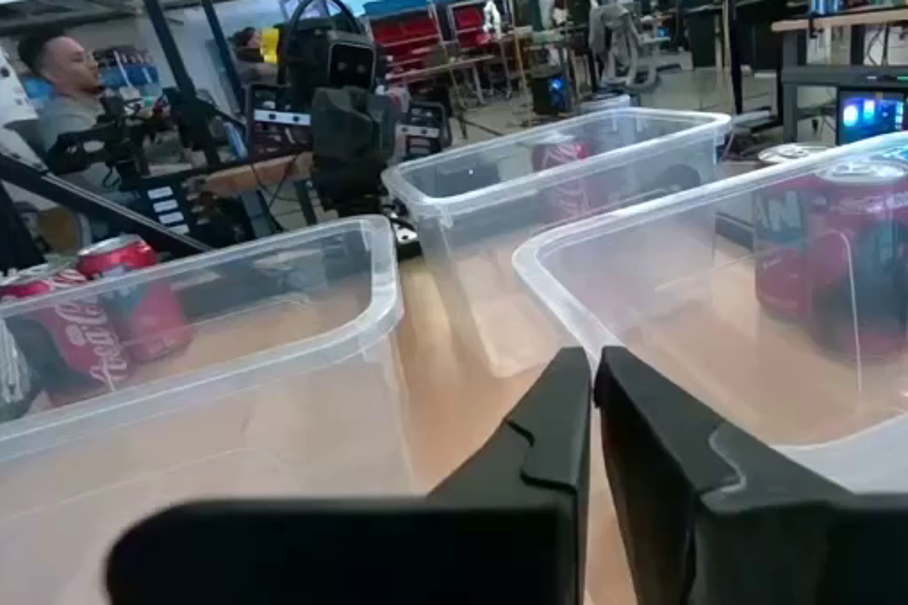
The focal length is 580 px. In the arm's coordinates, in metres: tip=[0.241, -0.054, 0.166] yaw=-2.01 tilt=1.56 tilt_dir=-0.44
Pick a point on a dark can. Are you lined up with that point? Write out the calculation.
Dark can: pixel (867, 197)
Where the gripper would land if lowered straight down: (615, 528)
Gap right in the image ≈ 0.171 m
Gap up in the image ≈ 0.225 m
Image right, in the arm's axes = (cos(yaw), sin(yaw)) = (cos(-2.01), sin(-2.01)) = (-0.425, -0.905)
Image up, in the arm's axes = (-sin(yaw), cos(yaw)) = (0.905, -0.425)
Move = gap right · image right + gap up · image up = 0.171 · (-0.425, -0.905) + 0.225 · (0.905, -0.425) = (0.131, -0.250) m
Target = tip + move = (0.241, -0.054) + (0.131, -0.250) = (0.372, -0.304) m
Length of the move = √(0.131² + (-0.250)²) = 0.282 m
Lined up (within 0.02 m)? 0.282 ≥ 0.02, so no
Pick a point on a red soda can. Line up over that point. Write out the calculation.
Red soda can: pixel (145, 309)
Where the gripper would land if lowered straight down: (615, 528)
Gap right in the image ≈ -0.255 m
Gap up in the image ≈ 0.220 m
Image right, in the arm's axes = (cos(yaw), sin(yaw)) = (cos(-2.01), sin(-2.01)) = (-0.425, -0.905)
Image up, in the arm's axes = (-sin(yaw), cos(yaw)) = (0.905, -0.425)
Move = gap right · image right + gap up · image up = -0.255 · (-0.425, -0.905) + 0.220 · (0.905, -0.425) = (0.307, 0.137) m
Target = tip + move = (0.241, -0.054) + (0.307, 0.137) = (0.548, 0.083) m
Length of the move = √(0.307² + 0.137²) = 0.336 m
Already lined up (within 0.02 m)? 0.336 ≥ 0.02, so no
